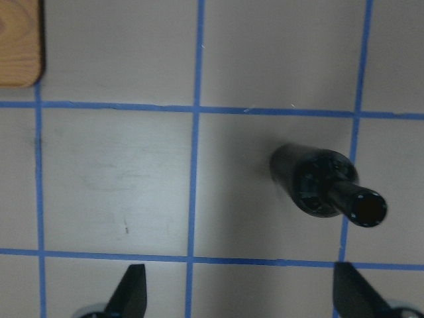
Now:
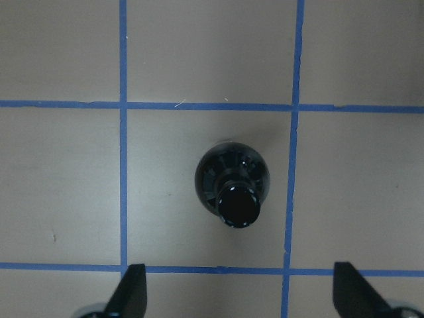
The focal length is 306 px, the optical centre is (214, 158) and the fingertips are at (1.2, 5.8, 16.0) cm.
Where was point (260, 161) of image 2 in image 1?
[350, 164]
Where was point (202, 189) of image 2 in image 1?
[297, 190]
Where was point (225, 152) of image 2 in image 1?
[317, 158]
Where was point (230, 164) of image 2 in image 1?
[325, 169]
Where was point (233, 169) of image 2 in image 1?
[332, 174]
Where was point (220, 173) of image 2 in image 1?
[318, 177]
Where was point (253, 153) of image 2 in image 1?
[342, 157]
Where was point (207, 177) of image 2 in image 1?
[303, 180]
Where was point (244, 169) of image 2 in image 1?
[340, 173]
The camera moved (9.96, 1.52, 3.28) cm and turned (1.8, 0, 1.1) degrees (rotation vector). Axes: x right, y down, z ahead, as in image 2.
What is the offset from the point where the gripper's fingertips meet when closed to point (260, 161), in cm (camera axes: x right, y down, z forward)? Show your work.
Match in image 1: (350, 164)
Lens distortion: small
Without the rotation = (350, 164) rotated by (-1.8, 0, -1.1) degrees = (350, 171)
Parallax in x = 350 − 260 = 90 px
Pixels from centre = 350 − 214 = 136 px
Depth = (focal length × move right − pixels from centre × move ahead) ÷ parallax = (306 × 9.96 − 136 × 3.28) ÷ 90 = (3047.76 − 446.08) ÷ 90 = 2601.68 ÷ 90 = 28.9 cm
Right of the camera = (x − centre x) × depth ÷ focal length = (260 − 214) × 28.9 ÷ 306 = 4.3 cm
Down from the camera = (y − centre y) × depth ÷ focal length = (161 − 158) × 28.9 ÷ 306 = 0.3 cm
Offset = (right, down, depth) − fingertips = (4.3, 0.3, 28.9) − (1.2, 5.8, 16.0) = (3.1, -5.5, 12.9) cm
Between the fingers? no
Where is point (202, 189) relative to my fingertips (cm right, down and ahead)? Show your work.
Match in image 1: (297, 190)
Lens distortion: small
Without the rotation = (297, 190) rotated by (-1.8, 0, -1.1) degrees = (298, 198)
Parallax in x = 298 − 202 = 96 px
Pixels from centre = 298 − 214 = 84 px
Depth = (focal length × move right − pixels from centre × move ahead) ÷ parallax = (306 × 9.96 − 84 × 3.28) ÷ 96 = (3047.76 − 275.52) ÷ 96 = 2772.24 ÷ 96 = 28.9 cm
Right of the camera = (x − centre x) × depth ÷ focal length = (202 − 214) × 28.9 ÷ 306 = -1.1 cm
Down from the camera = (y − centre y) × depth ÷ focal length = (189 − 158) × 28.9 ÷ 306 = 2.9 cm
Offset = (right, down, depth) − fingertips = (-1.1, 2.9, 28.9) − (1.2, 5.8, 16.0) = (-2.3, -2.9, 12.9) cm
Between the fingers? no
